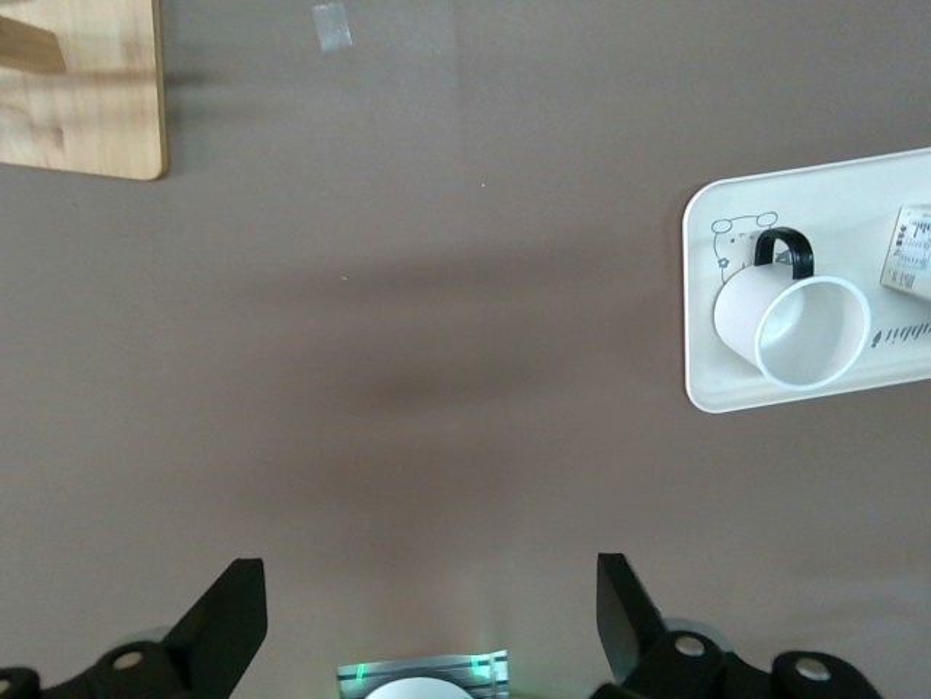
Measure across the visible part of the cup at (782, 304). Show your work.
Real span ≈ 11.7 cm
Endpoints: (741, 271), (853, 362)
Span in pixels = √((853 − 741)² + (362 − 271)²) = 144 px
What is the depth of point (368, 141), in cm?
45.0
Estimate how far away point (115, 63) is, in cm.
41.1
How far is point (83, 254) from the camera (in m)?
0.465
